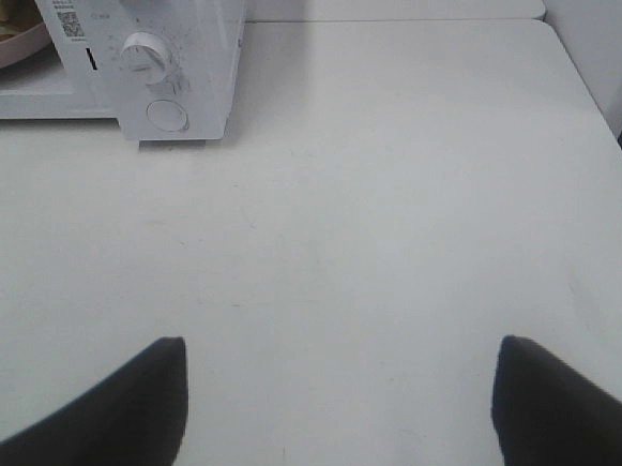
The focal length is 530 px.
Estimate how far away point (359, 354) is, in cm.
38.7
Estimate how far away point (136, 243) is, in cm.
45.2
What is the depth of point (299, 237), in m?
0.457
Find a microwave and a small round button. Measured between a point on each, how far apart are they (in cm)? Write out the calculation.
Microwave: pixel (151, 64), depth ~ 42.9 cm
Small round button: pixel (167, 115), depth ~ 48.8 cm
Offset across the image ~ 2.7 cm
Depth offset = 48.8 - 42.9 = 5.9 cm
Distance = sqrt(offset across the image**2 + depth offset**2) = sqrt(2.7**2 + 5.9**2) = 6.5 cm
